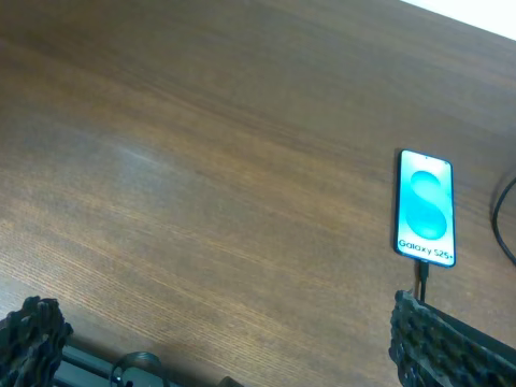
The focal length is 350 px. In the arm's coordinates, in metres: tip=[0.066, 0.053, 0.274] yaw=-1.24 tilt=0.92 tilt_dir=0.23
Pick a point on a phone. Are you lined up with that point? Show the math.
Phone: at (425, 219)
Spot straight below the gripper: (191, 352)
Gap right in the picture ≈ 0.290 m
Gap up in the picture ≈ 0.158 m
Picture right, in the arm's axes = (cos(yaw), sin(yaw)) = (cos(-1.24), sin(-1.24)) = (0.325, -0.946)
Picture up, in the arm's axes = (-sin(yaw), cos(yaw)) = (0.946, 0.325)
Move = gap right · picture right + gap up · picture up = 0.290 · (0.325, -0.946) + 0.158 · (0.946, 0.325) = (0.244, -0.223) m
New position = tip + move = (0.066, 0.053) + (0.244, -0.223) = (0.310, -0.170) m
Distance to move = √(0.244² + (-0.223)²) = 0.331 m
Lined up (within 0.02 m)? 0.331 ≥ 0.02, so no
